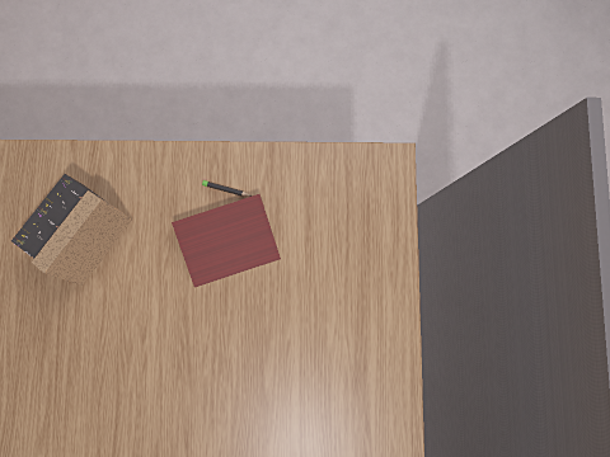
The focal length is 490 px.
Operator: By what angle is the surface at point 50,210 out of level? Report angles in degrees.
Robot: 0
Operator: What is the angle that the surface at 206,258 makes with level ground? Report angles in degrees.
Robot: 16
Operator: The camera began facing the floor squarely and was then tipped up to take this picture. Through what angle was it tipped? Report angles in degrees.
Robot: 9
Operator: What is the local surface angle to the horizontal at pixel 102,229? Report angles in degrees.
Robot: 74
